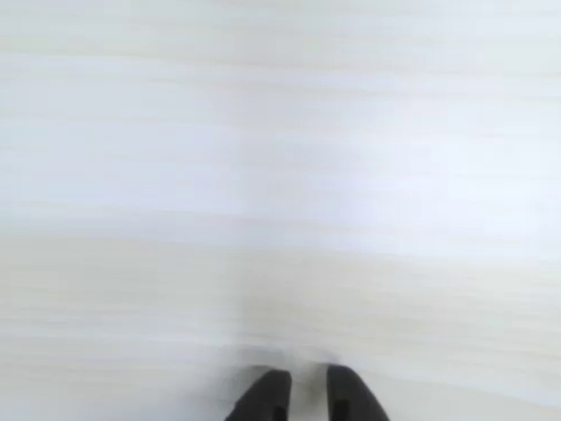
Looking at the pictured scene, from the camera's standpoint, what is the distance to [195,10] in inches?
4.90

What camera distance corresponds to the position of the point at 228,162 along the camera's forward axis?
0.12 meters

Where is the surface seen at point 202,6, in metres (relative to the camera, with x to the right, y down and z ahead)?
(-0.023, -0.060, 0.125)

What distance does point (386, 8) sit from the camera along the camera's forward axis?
0.12 m

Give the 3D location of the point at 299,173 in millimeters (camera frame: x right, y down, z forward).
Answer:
(5, -11, 121)

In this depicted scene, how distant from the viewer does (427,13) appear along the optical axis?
4.91 inches

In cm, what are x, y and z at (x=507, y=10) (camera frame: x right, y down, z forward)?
(6.4, -5.6, 12.5)

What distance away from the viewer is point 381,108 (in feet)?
0.40

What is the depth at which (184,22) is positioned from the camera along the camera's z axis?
124mm

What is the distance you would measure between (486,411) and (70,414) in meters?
0.13

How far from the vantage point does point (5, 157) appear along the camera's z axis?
0.12m

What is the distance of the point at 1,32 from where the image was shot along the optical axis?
0.417 ft

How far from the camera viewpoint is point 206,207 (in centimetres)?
11.9
